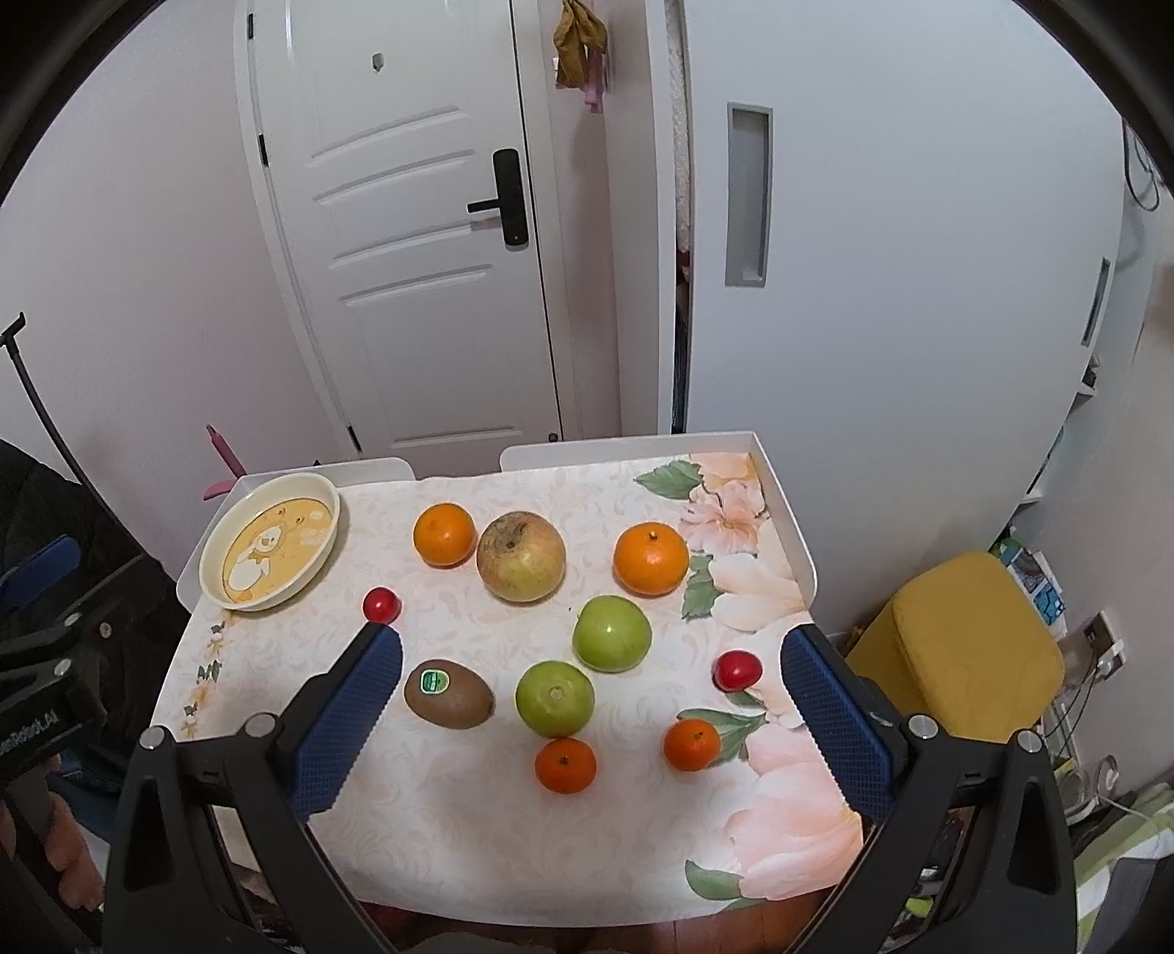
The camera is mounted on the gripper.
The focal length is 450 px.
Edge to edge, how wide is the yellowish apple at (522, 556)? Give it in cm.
around 6.8cm
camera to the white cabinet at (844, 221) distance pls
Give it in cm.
around 35.1cm
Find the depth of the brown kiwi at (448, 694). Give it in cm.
around 27.4cm
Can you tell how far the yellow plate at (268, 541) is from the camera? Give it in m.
around 0.427m
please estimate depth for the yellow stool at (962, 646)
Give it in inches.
around 22.2in
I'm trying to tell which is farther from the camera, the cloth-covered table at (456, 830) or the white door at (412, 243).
the white door
